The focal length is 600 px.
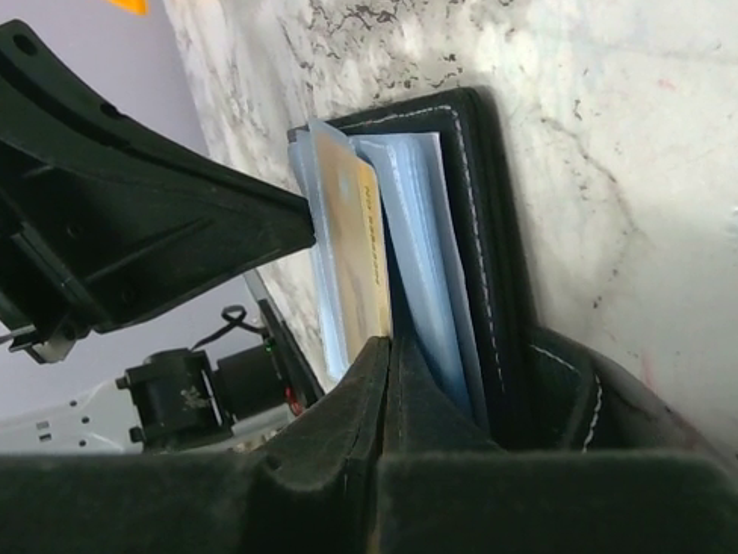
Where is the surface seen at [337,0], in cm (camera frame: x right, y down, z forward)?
(-0.7, -6.7, 14.4)

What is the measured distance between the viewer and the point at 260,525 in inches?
1.57

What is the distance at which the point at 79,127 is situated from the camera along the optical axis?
20.3 centimetres

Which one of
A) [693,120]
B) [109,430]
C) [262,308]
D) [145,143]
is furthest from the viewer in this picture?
[262,308]

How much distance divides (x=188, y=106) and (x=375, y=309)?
0.66 meters

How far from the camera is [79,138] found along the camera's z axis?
0.20 m

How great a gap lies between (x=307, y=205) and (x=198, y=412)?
37.4 cm

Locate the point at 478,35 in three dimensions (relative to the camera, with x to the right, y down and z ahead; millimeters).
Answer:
(17, -37, 90)

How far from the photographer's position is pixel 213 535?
0.107 feet

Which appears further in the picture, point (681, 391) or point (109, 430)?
point (109, 430)

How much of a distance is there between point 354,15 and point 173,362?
46.9cm

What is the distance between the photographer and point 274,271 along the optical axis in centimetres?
47.6

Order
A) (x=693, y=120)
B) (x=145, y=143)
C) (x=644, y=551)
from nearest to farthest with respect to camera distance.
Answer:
(x=644, y=551), (x=693, y=120), (x=145, y=143)

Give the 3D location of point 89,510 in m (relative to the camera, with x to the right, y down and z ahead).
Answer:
(-0.015, 0.013, 0.033)

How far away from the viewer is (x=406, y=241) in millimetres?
117

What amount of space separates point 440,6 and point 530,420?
0.07 metres

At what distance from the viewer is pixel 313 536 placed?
0.162 feet

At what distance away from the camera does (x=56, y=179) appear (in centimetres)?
20.2

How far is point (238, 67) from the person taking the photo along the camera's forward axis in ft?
1.04

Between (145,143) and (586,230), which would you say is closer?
(586,230)

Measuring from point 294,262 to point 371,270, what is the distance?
0.21m

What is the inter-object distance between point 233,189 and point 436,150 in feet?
0.40
